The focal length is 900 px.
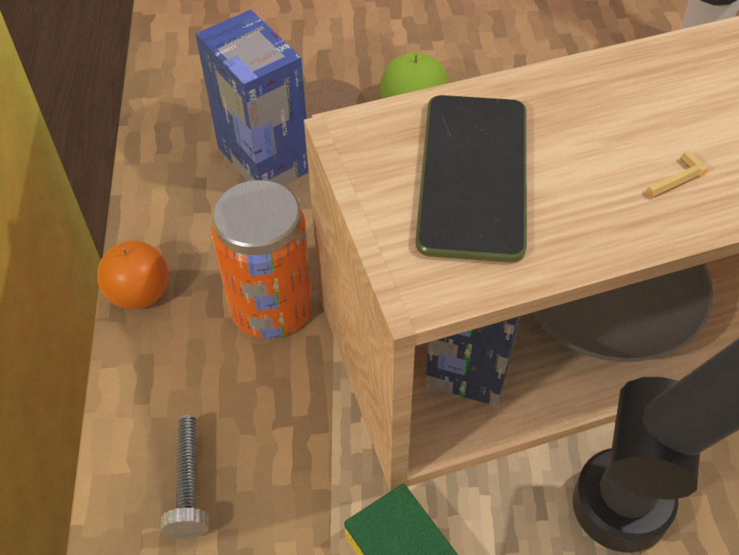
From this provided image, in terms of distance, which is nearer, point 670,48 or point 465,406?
point 670,48

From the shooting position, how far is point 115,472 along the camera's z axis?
78.3 cm

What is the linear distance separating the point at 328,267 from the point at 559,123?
0.746ft

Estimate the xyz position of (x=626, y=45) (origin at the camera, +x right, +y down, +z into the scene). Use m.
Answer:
(0.213, -0.192, 0.749)

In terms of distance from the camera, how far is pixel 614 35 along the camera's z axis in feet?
3.705

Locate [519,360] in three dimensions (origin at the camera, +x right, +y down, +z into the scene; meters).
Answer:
(0.138, 0.076, 0.828)

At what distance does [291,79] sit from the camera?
0.880m

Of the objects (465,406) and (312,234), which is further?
(312,234)

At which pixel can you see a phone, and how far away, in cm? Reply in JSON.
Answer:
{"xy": [474, 180], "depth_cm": 64.8}

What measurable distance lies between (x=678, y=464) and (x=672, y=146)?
9.25 inches

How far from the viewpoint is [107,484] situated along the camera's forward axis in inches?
30.57

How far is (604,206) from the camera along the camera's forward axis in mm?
643

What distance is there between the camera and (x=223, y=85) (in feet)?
2.943

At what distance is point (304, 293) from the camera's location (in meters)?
0.834

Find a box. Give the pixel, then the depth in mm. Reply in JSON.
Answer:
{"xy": [255, 98], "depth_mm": 868}

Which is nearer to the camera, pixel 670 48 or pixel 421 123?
pixel 421 123

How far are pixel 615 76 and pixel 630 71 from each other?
0.015 m

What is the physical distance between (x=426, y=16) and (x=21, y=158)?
62.7 centimetres

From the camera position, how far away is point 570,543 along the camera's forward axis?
0.740 m
